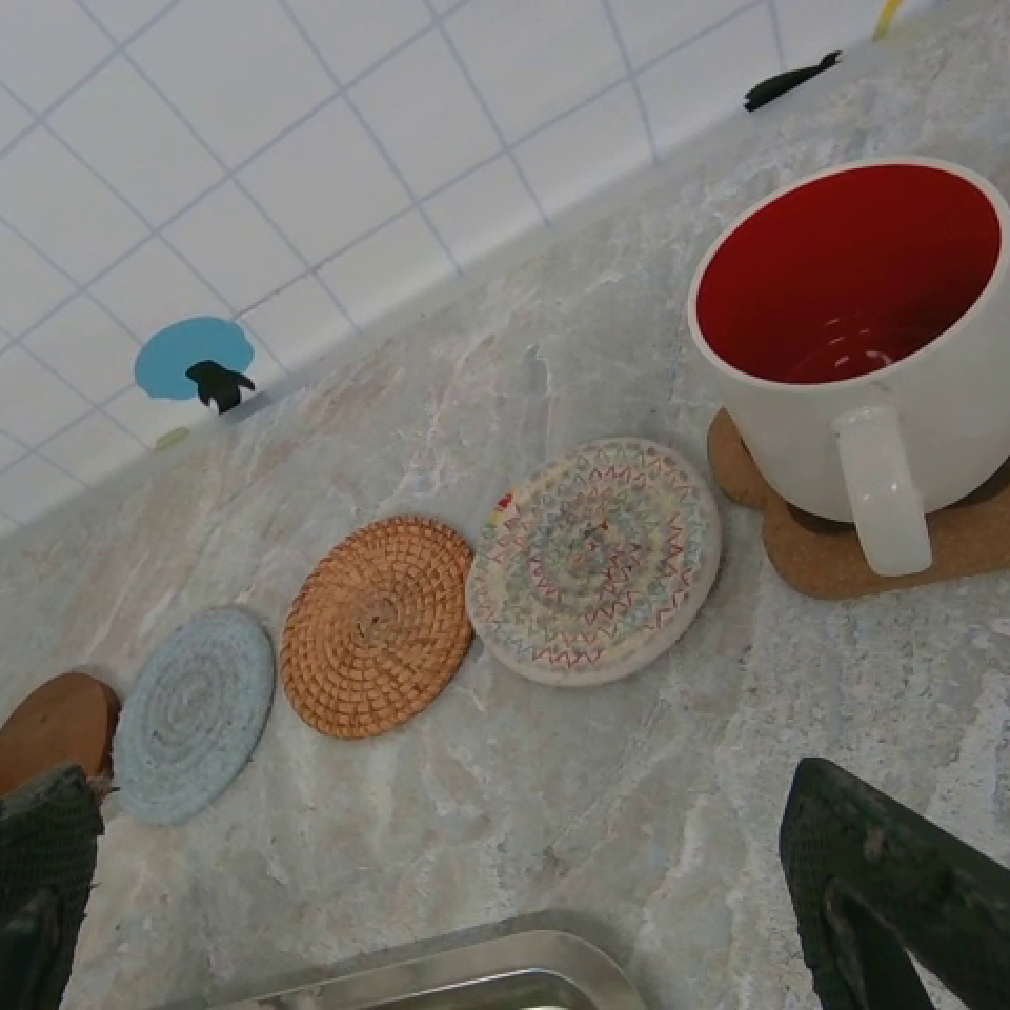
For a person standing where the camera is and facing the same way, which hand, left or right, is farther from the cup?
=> left
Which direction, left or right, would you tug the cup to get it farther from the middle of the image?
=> right
